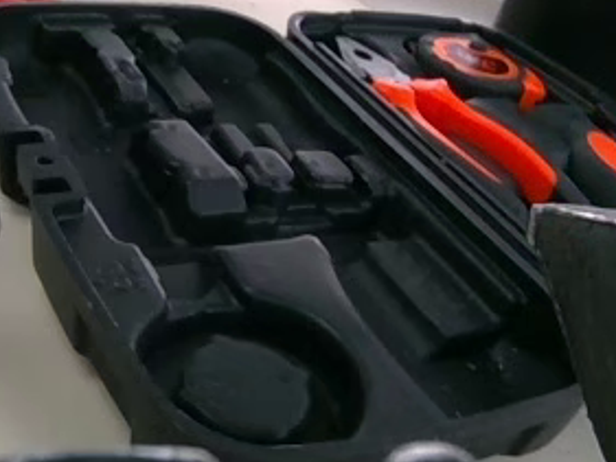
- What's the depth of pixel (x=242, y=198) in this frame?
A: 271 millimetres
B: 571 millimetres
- A
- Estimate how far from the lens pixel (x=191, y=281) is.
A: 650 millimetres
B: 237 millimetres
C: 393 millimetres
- B
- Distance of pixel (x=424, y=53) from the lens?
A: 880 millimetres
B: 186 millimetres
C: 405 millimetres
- C
